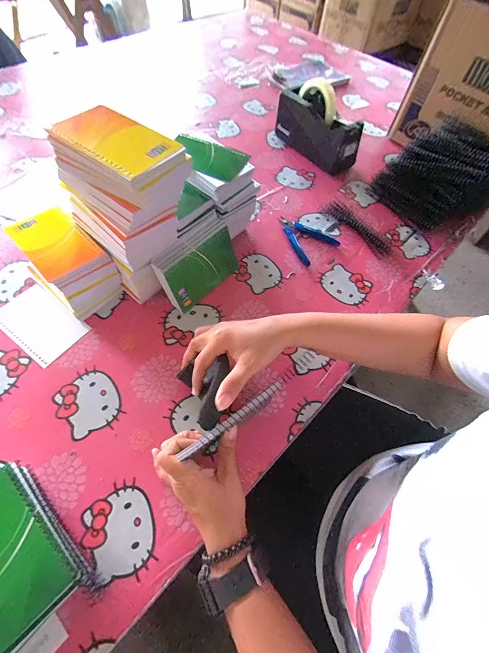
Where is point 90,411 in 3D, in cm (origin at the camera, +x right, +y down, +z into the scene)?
(-19.8, 10.8, 37.2)

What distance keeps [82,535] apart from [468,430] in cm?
39.4

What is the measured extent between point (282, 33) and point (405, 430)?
1.346 meters

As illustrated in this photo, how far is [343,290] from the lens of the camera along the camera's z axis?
0.492 m

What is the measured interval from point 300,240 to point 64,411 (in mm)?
456

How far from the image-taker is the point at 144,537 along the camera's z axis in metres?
0.313

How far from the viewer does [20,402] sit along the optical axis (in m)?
0.372

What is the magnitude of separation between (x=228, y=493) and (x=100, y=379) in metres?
0.227

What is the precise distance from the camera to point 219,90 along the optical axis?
2.680ft

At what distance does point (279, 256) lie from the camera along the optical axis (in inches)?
20.33

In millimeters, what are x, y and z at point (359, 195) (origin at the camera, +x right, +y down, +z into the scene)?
(243, -277, 613)

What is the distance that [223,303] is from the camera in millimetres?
462

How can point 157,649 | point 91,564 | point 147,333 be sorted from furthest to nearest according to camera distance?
point 157,649, point 147,333, point 91,564

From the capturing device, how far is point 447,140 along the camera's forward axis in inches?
21.60

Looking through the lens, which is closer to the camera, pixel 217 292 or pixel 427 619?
pixel 427 619

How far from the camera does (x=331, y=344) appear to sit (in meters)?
0.338

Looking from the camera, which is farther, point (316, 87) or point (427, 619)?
point (316, 87)

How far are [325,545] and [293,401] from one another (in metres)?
0.176

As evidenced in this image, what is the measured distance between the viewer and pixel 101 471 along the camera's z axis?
1.116ft

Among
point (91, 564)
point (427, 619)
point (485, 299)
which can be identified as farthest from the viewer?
point (485, 299)

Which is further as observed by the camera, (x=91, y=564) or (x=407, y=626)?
(x=91, y=564)

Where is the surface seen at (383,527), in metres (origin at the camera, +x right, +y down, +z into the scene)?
(0.128, 0.184, 0.267)

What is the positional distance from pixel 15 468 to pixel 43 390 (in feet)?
0.353
